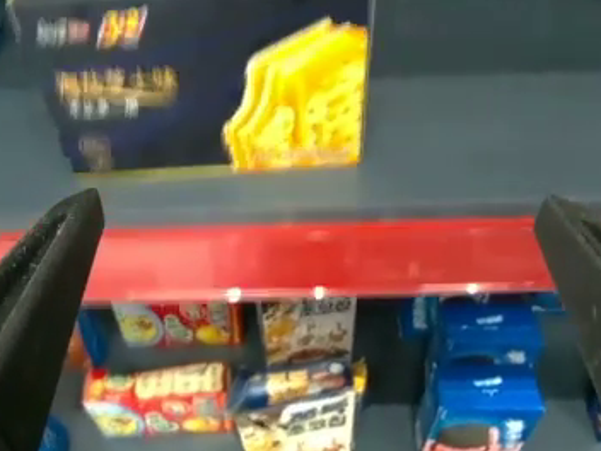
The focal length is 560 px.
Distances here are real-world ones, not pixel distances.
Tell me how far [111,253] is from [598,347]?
230 mm

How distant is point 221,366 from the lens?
56.7cm

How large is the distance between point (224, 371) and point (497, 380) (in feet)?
0.866

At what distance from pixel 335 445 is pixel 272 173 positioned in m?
0.338

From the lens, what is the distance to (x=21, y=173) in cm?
30.8

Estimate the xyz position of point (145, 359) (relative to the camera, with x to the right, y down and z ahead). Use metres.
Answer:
(-0.186, 0.162, 0.658)

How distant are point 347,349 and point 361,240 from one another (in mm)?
394

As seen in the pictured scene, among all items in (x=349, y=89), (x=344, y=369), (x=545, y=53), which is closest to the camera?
(x=349, y=89)

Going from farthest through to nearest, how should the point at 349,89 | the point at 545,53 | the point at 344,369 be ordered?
the point at 344,369 → the point at 545,53 → the point at 349,89

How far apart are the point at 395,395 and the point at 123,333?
32.7cm

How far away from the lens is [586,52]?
15.31 inches

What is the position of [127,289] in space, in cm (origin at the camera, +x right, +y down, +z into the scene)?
(-9.1, 3.4, 28.7)

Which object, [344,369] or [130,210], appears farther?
[344,369]

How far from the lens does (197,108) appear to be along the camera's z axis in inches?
10.97

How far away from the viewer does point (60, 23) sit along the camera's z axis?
0.246 metres

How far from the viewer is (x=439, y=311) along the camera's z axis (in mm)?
581

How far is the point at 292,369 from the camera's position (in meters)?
0.506

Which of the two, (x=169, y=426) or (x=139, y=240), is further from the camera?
(x=169, y=426)

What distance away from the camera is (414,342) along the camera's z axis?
0.683 m

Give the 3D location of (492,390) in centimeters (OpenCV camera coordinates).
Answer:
(17.4, 15.0, 50.9)

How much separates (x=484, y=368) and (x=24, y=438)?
504 mm

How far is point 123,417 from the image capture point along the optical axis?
0.565 metres

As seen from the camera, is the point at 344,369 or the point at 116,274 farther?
the point at 344,369
